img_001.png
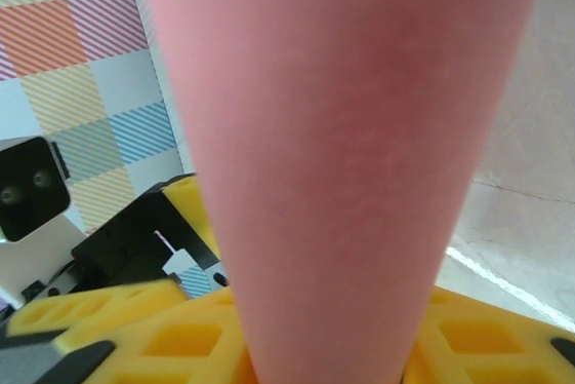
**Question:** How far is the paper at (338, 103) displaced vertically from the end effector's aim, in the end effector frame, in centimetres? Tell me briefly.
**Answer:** Approximately 5.8 cm up.

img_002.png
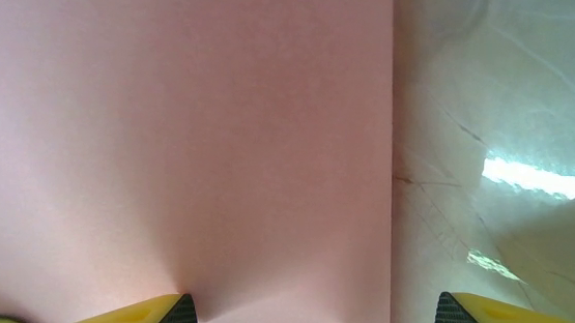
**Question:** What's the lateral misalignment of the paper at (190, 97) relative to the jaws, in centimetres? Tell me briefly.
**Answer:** Something like 2.7 cm to the left.

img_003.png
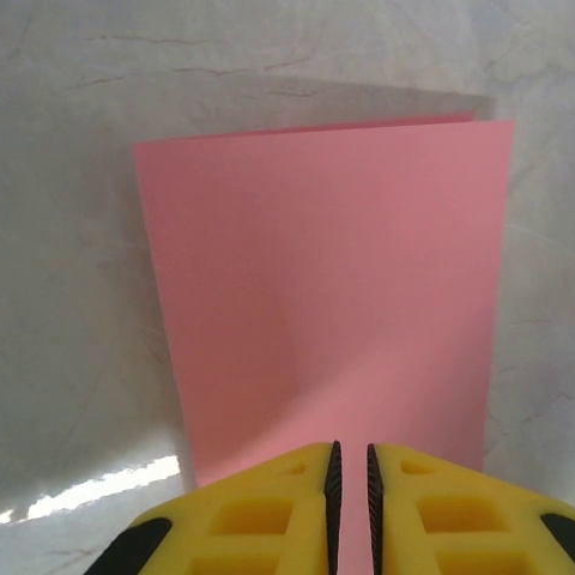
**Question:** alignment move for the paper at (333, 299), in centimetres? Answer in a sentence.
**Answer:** Go 0.5 cm to the left and 1.9 cm up.

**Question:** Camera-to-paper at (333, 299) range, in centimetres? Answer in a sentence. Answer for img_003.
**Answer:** The depth is 11.5 cm.

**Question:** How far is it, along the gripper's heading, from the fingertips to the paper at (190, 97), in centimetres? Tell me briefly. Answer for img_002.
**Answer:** 1.7 cm along the approach axis.

